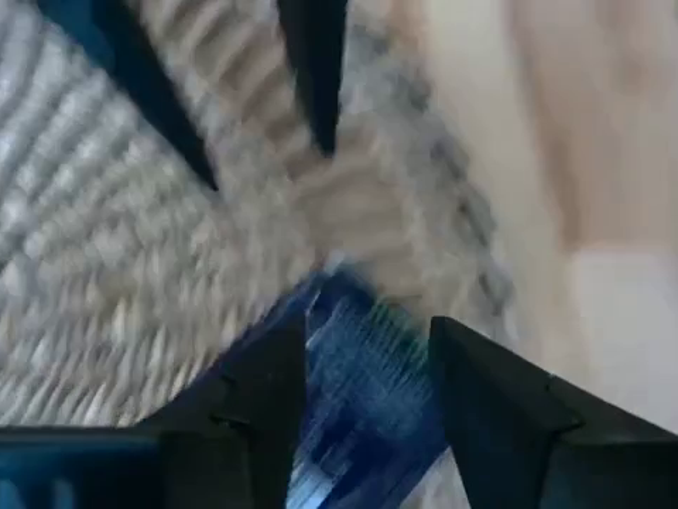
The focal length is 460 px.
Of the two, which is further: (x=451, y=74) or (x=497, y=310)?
(x=451, y=74)

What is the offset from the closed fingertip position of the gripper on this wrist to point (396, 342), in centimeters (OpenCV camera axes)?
(0.9, 0.7, 3.2)

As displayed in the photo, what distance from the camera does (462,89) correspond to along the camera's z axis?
0.605 feet

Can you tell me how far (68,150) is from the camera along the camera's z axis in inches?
5.79

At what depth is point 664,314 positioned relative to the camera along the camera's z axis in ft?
0.553

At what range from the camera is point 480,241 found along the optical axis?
164 millimetres

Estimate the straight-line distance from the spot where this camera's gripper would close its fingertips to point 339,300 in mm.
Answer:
36

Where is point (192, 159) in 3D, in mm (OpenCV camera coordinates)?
(-36, -24, 113)

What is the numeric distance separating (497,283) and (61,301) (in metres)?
0.140

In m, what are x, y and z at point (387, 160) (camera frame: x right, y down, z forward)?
(0.018, -0.034, 0.167)

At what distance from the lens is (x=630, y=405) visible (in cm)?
15.5

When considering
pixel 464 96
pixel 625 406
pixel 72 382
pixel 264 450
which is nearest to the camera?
pixel 264 450

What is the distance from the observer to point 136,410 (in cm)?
12.7

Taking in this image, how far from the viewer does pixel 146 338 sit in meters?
0.133

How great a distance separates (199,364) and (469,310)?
0.292 feet

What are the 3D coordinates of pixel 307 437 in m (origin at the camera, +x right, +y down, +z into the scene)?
(-0.009, 0.051, 0.127)

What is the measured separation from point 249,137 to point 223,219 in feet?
0.104

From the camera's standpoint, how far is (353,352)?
139 millimetres

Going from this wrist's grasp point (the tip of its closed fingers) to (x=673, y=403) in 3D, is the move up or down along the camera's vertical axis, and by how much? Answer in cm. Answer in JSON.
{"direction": "down", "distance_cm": 3.2}

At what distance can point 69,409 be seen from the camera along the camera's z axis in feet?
0.408

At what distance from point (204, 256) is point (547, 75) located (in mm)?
160

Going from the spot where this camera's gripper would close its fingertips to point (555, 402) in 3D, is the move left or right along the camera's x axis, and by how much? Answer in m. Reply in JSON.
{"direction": "right", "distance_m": 0.022}

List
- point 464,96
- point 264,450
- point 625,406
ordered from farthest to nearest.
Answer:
point 464,96
point 625,406
point 264,450

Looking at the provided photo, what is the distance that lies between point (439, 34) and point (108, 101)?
13.3 cm

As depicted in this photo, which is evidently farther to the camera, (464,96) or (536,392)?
(464,96)

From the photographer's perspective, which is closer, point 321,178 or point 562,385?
point 562,385

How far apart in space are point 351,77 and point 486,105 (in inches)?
2.20
